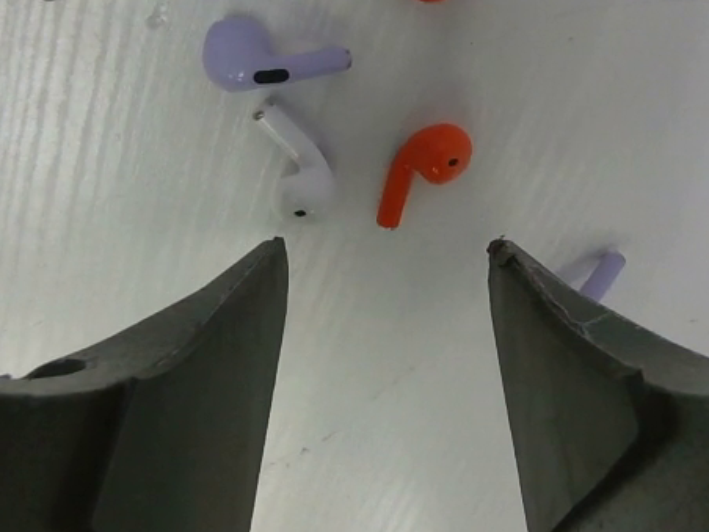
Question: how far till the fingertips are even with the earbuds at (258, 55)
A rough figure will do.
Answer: 1 inch.

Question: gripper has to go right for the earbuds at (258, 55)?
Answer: No.

